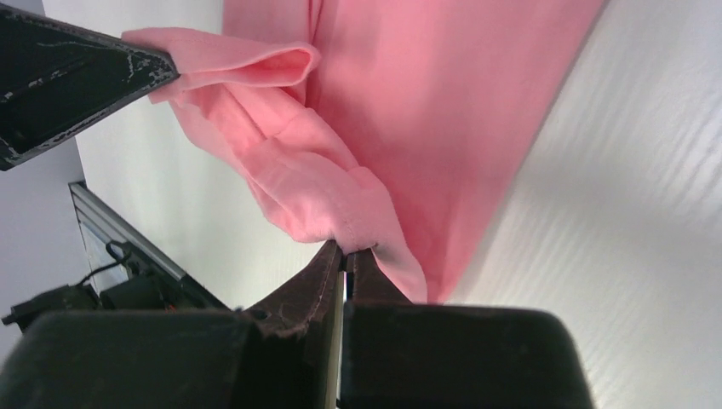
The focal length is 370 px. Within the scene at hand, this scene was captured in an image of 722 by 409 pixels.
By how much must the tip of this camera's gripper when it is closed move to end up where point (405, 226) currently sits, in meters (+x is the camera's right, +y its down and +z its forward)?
(0.034, -0.004, 0.065)

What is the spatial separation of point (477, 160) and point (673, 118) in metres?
0.07

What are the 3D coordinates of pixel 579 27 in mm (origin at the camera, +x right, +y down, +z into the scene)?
(85, -67, 138)

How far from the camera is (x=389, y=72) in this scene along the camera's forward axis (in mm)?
192

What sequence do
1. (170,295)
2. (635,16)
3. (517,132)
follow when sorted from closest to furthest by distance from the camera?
1. (635,16)
2. (517,132)
3. (170,295)

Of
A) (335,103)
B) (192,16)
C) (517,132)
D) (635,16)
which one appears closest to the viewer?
(635,16)

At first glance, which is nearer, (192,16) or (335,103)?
(335,103)

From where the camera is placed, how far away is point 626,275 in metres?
0.15

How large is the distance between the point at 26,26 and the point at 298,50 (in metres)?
0.11

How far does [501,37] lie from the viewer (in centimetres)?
15.5

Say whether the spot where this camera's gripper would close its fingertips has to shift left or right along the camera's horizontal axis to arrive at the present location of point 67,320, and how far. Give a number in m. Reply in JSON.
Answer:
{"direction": "left", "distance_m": 0.021}

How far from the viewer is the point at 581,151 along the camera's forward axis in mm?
150

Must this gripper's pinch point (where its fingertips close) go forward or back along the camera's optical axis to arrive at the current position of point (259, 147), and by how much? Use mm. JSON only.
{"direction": "forward", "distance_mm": 41}

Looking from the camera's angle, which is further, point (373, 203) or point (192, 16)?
point (192, 16)

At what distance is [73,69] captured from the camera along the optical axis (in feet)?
0.54

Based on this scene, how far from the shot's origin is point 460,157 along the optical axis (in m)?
0.18

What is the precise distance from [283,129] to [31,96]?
109 millimetres

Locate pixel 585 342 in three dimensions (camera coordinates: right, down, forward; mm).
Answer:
(108, 67, 171)

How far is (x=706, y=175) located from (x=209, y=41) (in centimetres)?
21.8

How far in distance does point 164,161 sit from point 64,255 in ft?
1.52

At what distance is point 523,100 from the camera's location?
0.515 feet

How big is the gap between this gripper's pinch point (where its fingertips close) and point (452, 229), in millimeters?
74

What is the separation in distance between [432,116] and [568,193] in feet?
0.24

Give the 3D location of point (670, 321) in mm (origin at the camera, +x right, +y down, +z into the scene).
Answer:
(128, 49, 148)

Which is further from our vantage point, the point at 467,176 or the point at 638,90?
the point at 467,176

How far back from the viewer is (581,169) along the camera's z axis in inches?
5.96

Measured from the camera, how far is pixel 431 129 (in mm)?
187
